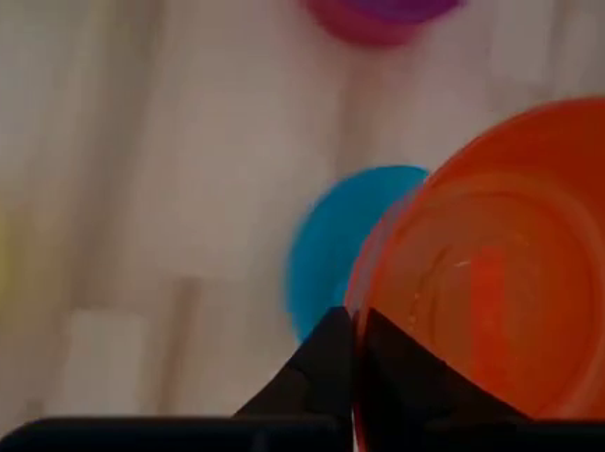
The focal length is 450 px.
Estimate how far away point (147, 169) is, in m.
0.24
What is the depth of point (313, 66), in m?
0.27
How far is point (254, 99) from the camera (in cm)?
25.9
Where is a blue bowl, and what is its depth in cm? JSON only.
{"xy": [344, 216], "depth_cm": 26.0}
